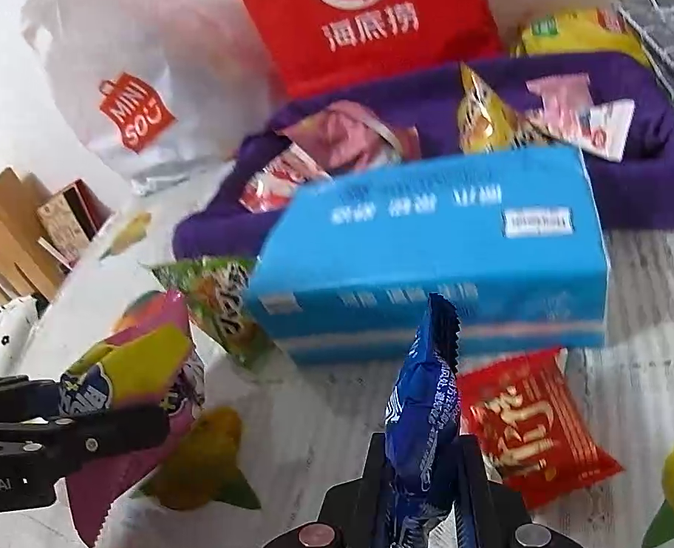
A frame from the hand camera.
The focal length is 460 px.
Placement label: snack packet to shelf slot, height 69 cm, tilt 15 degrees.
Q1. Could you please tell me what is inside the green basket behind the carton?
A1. The basket is actually purple rather than green, and it holds several wrapped packets.

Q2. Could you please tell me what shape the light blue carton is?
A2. It is a rectangular box shape.

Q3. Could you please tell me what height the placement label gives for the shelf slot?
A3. The label gives a height of 69 cm.

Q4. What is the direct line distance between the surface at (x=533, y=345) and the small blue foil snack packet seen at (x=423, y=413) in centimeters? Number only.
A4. 10.8

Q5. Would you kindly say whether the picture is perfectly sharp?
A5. No, the picture is somewhat soft and blurry, so much of the small print is hard to read.

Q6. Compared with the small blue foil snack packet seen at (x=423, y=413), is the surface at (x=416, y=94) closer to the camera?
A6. No.

